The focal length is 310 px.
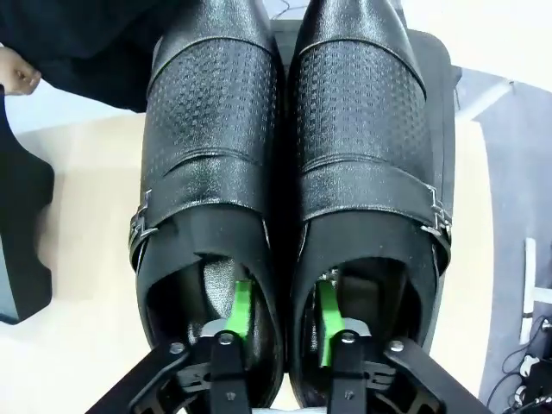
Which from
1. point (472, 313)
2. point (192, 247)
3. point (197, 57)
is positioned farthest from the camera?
point (472, 313)

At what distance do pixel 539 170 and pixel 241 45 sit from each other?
1533 mm

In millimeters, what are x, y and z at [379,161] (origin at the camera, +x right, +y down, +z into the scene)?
(42, -21, 122)

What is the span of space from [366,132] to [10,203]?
1.080 ft

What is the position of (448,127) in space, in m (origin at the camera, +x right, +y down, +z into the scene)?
(0.115, -0.058, 0.183)

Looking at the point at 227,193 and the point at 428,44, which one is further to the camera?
the point at 428,44

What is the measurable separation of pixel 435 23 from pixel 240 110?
1.113 ft

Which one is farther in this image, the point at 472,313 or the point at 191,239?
the point at 472,313

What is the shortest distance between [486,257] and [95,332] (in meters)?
0.422

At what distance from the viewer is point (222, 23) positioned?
144mm

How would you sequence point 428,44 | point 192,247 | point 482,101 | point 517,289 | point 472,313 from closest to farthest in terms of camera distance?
point 192,247, point 428,44, point 472,313, point 482,101, point 517,289

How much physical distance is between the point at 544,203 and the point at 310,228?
59.88 inches

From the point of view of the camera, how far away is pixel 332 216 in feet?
0.381

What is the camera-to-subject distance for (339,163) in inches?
4.89

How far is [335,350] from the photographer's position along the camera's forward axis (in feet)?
0.328

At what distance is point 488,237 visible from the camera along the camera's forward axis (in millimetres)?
273

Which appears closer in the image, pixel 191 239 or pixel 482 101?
pixel 191 239

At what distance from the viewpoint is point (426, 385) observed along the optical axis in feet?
0.273

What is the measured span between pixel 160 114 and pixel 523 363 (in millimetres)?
1599

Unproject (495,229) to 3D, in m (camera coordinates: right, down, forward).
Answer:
(0.888, 0.067, 1.055)

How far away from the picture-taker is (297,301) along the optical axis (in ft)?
0.383

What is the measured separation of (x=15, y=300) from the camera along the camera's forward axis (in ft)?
0.754

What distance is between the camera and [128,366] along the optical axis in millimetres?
278
